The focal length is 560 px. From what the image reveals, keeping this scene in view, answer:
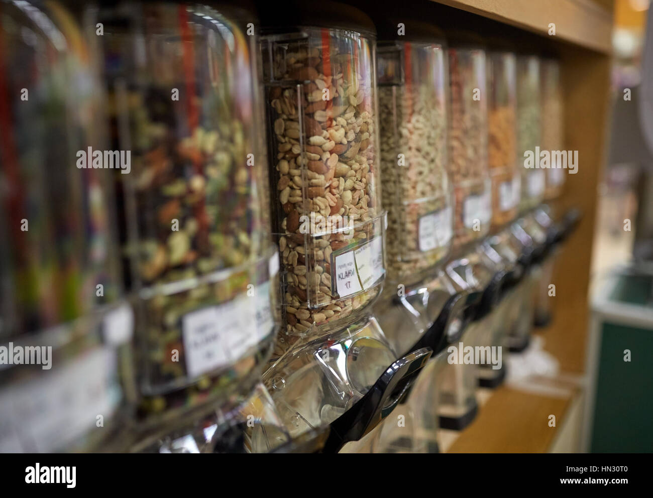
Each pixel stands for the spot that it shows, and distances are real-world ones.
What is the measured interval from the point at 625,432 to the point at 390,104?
45.0 inches

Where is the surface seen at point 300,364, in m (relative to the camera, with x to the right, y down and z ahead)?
(-0.03, 0.11, 0.54)

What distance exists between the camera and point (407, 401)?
0.75m

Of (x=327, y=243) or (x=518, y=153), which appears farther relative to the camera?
(x=518, y=153)

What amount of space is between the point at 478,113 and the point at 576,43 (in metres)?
0.38

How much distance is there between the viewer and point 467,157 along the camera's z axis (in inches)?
32.4

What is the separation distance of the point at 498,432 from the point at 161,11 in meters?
1.04

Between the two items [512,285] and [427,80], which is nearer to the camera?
[427,80]

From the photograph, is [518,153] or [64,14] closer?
[64,14]

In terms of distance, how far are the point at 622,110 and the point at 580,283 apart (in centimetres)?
50

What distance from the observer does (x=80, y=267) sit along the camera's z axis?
0.29 m

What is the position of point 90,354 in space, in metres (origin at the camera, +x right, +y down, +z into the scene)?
(-0.12, 0.05, 0.29)

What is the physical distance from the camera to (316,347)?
0.55m

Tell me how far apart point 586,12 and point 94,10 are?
105 cm

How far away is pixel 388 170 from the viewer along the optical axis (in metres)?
0.67

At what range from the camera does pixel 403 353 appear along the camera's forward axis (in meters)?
0.67

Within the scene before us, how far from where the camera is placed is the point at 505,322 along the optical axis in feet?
3.62

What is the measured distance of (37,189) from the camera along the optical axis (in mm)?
272

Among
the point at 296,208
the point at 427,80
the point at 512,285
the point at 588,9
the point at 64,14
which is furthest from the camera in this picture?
the point at 588,9

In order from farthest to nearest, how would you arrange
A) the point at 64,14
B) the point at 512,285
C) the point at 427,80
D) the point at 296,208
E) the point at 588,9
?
the point at 588,9 > the point at 512,285 > the point at 427,80 > the point at 296,208 > the point at 64,14

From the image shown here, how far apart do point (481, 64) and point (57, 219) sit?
721mm

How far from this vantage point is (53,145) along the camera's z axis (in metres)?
0.28
